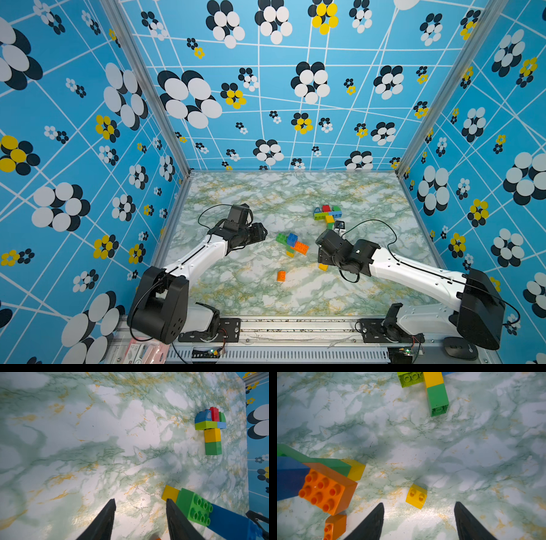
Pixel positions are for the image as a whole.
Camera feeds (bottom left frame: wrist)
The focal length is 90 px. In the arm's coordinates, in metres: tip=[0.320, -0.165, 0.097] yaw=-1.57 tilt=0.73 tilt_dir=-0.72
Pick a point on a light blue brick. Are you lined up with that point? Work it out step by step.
Light blue brick: pixel (221, 425)
Spot straight below the gripper: (114, 483)
Gap right in the image ≈ 0.332 m
Gap up in the image ≈ 0.138 m
Image right, in the arm's axes = (cos(yaw), sin(yaw)) = (cos(-1.57), sin(-1.57)) = (0.001, -1.000)
Image up, in the arm's axes = (-sin(yaw), cos(yaw)) = (1.000, 0.001)
Move = gap right · image right + gap up · image up = 0.332 · (0.001, -1.000) + 0.138 · (1.000, 0.001) = (0.138, -0.332) m
New position = tip + move = (0.320, -0.165) + (0.138, -0.332) = (0.458, -0.497) m
Length of the move = √(0.138² + (-0.332)²) = 0.360 m
Lined up (within 0.02 m)? 0.360 ≥ 0.02, so no
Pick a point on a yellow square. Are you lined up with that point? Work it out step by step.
Yellow square: pixel (212, 435)
Spot straight below the gripper: (114, 483)
Gap right in the image ≈ 0.292 m
Gap up in the image ≈ 0.105 m
Image right, in the arm's axes = (cos(yaw), sin(yaw)) = (cos(-1.57), sin(-1.57)) = (0.001, -1.000)
Image up, in the arm's axes = (-sin(yaw), cos(yaw)) = (1.000, 0.001)
Move = gap right · image right + gap up · image up = 0.292 · (0.001, -1.000) + 0.105 · (1.000, 0.001) = (0.105, -0.292) m
New position = tip + move = (0.320, -0.165) + (0.105, -0.292) = (0.425, -0.457) m
Length of the move = √(0.105² + (-0.292)²) = 0.310 m
Lined up (within 0.02 m)? 0.310 ≥ 0.02, so no
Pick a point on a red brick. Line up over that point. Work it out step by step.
Red brick: pixel (214, 413)
Spot straight below the gripper: (114, 483)
Gap right in the image ≈ 0.291 m
Gap up in the image ≈ 0.164 m
Image right, in the arm's axes = (cos(yaw), sin(yaw)) = (cos(-1.57), sin(-1.57)) = (0.001, -1.000)
Image up, in the arm's axes = (-sin(yaw), cos(yaw)) = (1.000, 0.001)
Move = gap right · image right + gap up · image up = 0.291 · (0.001, -1.000) + 0.164 · (1.000, 0.001) = (0.164, -0.291) m
New position = tip + move = (0.320, -0.165) + (0.164, -0.291) = (0.484, -0.456) m
Length of the move = √(0.164² + (-0.291)²) = 0.334 m
Lined up before the move (within 0.02 m)? 0.334 ≥ 0.02, so no
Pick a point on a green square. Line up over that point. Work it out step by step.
Green square: pixel (213, 448)
Spot straight below the gripper: (114, 483)
Gap right in the image ≈ 0.297 m
Gap up in the image ≈ 0.067 m
Image right, in the arm's axes = (cos(yaw), sin(yaw)) = (cos(-1.57), sin(-1.57)) = (0.001, -1.000)
Image up, in the arm's axes = (-sin(yaw), cos(yaw)) = (1.000, 0.001)
Move = gap right · image right + gap up · image up = 0.297 · (0.001, -1.000) + 0.067 · (1.000, 0.001) = (0.067, -0.297) m
New position = tip + move = (0.320, -0.165) + (0.067, -0.297) = (0.387, -0.462) m
Length of the move = √(0.067² + (-0.297)²) = 0.304 m
Lined up before the move (within 0.02 m)? 0.304 ≥ 0.02, so no
